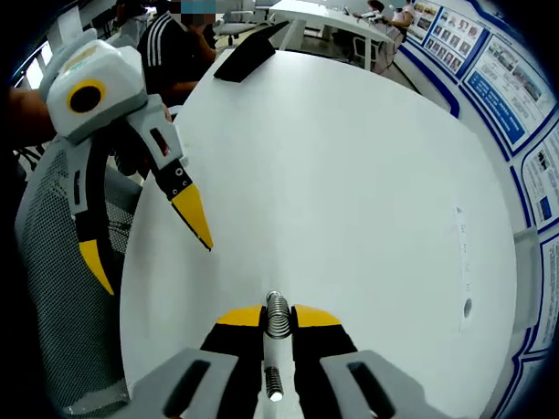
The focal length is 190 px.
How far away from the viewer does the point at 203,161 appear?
255 millimetres

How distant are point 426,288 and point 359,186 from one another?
0.640 ft

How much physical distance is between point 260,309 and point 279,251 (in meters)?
0.12

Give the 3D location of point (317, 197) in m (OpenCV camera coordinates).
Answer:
(0.050, -0.016, 0.250)

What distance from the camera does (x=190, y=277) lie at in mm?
194

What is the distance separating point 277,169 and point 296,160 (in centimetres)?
3.3

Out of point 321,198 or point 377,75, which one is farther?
point 377,75

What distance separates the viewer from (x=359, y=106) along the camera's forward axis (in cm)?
35.1

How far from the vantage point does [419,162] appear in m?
0.31

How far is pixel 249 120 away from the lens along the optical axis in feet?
0.97

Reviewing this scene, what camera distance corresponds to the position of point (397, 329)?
189 mm

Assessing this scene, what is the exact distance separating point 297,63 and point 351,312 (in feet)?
1.83

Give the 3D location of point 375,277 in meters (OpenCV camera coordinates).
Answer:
(0.125, 0.086, 0.216)

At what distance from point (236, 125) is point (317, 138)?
0.13 m

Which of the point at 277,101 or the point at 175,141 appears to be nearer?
the point at 175,141

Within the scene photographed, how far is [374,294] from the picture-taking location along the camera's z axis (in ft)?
0.68

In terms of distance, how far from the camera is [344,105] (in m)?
0.34

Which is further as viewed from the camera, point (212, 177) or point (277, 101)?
point (277, 101)

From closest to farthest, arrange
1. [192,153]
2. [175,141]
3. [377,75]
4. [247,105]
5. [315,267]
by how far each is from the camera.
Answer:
[175,141] → [315,267] → [192,153] → [247,105] → [377,75]

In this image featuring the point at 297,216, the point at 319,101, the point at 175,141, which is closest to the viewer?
the point at 175,141

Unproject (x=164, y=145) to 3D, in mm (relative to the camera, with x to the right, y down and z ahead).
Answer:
(-83, -47, 117)

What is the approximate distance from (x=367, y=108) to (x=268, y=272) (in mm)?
391

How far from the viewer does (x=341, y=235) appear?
233 mm
